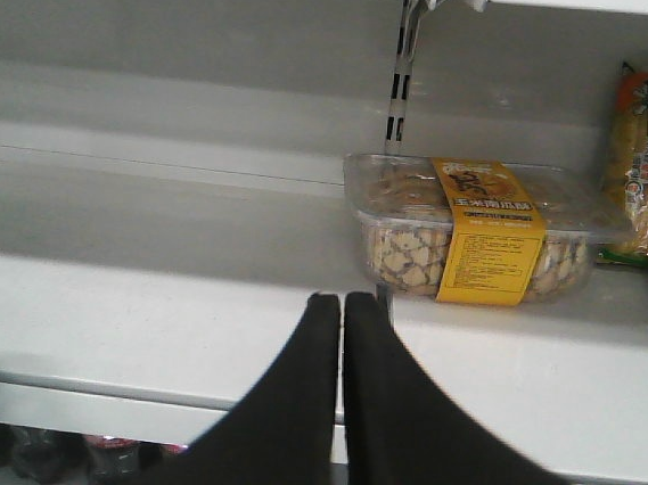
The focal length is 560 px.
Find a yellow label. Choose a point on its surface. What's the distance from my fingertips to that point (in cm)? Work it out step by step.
Where the fingertips would meet: pixel (340, 335), depth ≈ 12.0 cm
Yellow label: pixel (478, 229), depth ≈ 44.9 cm
Forward = object depth − fingertip depth = 44.9 − 12.0 = 32.9 cm
Right of the fingertips ≈ 11.0 cm
Down from the fingertips ≈ -0.2 cm
Distance = √(forward² + right² + down²) = √(32.9² + 11.0² + (-0.2)²) = 34.7 cm
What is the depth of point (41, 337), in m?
0.422
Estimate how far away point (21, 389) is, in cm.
38.6
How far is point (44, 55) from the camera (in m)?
0.657
